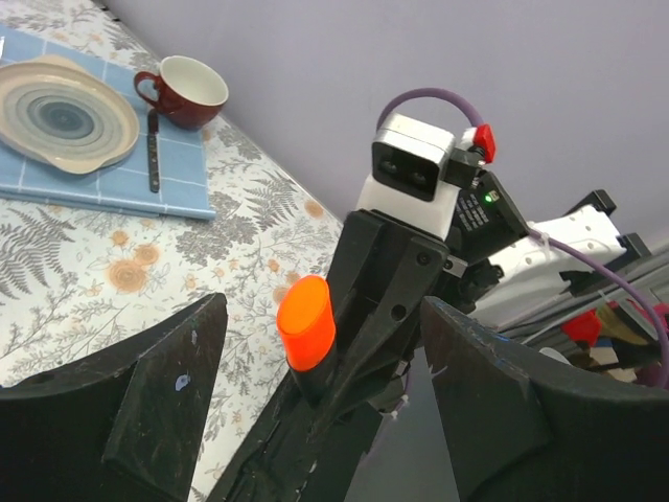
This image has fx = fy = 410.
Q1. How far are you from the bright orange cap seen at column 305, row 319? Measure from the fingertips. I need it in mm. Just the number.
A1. 10

